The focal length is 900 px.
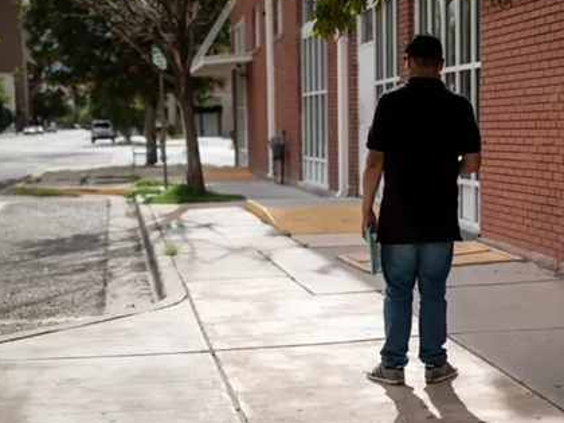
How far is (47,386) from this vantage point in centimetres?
510

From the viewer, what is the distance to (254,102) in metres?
24.4

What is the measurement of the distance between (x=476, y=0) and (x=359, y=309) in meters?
4.73

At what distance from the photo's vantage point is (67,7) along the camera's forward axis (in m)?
27.0

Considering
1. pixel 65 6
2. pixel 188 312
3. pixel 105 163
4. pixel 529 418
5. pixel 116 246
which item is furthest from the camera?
pixel 105 163

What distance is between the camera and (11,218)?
15.7 meters

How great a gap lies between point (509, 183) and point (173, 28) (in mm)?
10639

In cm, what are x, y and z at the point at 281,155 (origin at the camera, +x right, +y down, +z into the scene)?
(-1, -125, 2005)

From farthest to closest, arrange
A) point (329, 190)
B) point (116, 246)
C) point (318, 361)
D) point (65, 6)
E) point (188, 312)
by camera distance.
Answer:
1. point (65, 6)
2. point (329, 190)
3. point (116, 246)
4. point (188, 312)
5. point (318, 361)

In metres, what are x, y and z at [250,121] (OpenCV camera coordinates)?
(-0.88, -2.55, 25.63)

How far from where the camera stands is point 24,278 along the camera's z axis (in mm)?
9696

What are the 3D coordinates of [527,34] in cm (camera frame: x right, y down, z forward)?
(226, -164, 815)

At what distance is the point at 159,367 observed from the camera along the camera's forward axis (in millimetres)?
5453

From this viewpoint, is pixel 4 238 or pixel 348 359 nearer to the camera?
pixel 348 359

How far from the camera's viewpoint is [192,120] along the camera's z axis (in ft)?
60.0

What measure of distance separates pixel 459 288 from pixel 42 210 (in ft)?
37.3

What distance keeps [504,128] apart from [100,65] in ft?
69.5

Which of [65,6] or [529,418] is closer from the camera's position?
[529,418]

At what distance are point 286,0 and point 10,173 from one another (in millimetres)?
13207

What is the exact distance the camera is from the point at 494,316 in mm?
6406

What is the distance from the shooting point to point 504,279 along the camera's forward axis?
7.64 metres

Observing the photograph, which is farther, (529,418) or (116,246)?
(116,246)

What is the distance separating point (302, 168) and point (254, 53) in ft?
20.3
